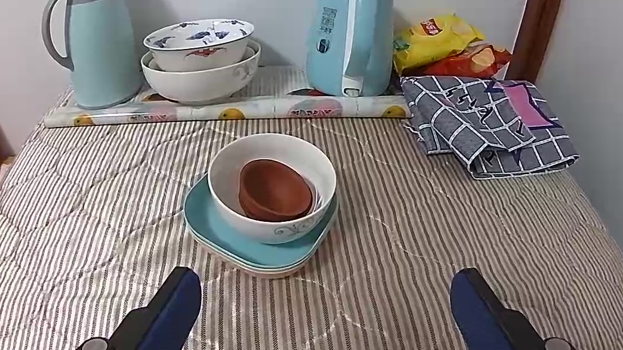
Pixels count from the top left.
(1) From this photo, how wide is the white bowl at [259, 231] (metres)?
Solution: Looks like 0.121 metres.
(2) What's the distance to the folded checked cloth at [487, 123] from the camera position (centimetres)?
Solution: 52.2 centimetres, roughly.
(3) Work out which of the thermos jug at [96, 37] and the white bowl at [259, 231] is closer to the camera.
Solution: It looks like the white bowl is nearer.
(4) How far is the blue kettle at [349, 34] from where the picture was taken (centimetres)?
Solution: I'd say 51.4 centimetres.
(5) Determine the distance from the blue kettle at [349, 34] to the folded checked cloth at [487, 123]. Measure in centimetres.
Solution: They're about 24.8 centimetres apart.
